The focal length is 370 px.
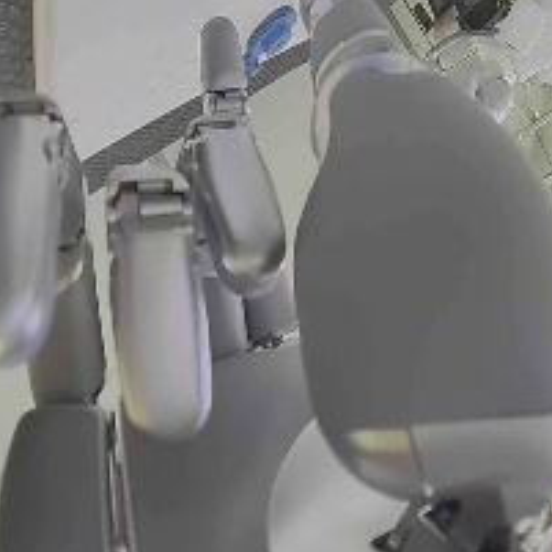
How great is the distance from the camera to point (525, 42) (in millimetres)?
304

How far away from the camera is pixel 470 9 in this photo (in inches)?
54.76

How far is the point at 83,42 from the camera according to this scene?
18.1cm

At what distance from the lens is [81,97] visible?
0.752 feet

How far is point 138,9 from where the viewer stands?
0.620ft

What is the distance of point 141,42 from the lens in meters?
0.22

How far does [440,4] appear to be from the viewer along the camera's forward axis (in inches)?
55.09

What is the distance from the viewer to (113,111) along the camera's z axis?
28.3 centimetres

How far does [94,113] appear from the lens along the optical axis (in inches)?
10.41
